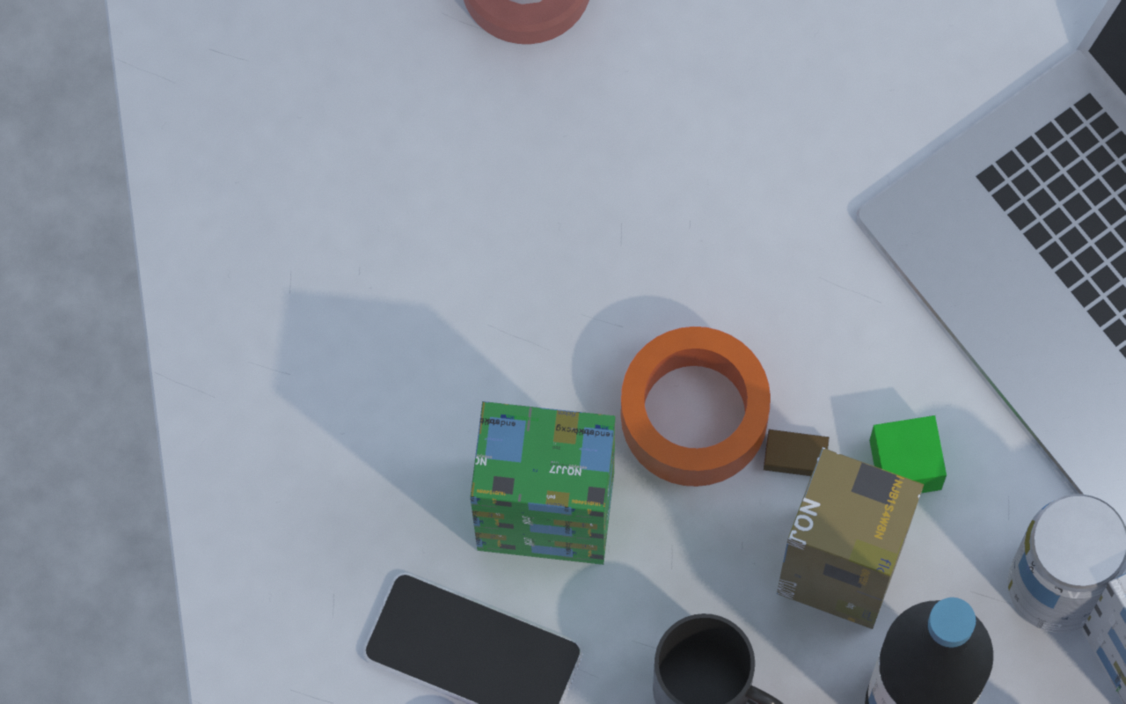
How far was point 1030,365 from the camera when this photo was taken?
9.482ft

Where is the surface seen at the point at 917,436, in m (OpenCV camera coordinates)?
(0.260, 0.062, 2.841)

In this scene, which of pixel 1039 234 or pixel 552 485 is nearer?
pixel 552 485

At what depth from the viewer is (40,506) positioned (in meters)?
3.828

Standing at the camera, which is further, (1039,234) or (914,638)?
(1039,234)

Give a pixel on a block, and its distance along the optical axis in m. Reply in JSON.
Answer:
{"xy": [793, 451], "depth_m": 2.868}

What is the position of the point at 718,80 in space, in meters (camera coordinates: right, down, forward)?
(0.119, -0.208, 2.967)

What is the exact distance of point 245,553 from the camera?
2.868m

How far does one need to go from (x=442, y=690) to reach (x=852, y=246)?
18.04 inches

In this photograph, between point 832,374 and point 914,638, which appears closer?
point 914,638

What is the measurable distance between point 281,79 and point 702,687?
1.870ft

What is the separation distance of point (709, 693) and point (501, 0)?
55.1cm

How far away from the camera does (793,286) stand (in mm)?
2921

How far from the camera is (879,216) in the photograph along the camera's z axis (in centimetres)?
292.3

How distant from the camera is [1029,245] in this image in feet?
9.567

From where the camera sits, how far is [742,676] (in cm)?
283.6

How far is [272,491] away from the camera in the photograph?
288.1 centimetres

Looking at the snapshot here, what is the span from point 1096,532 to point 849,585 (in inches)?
6.99
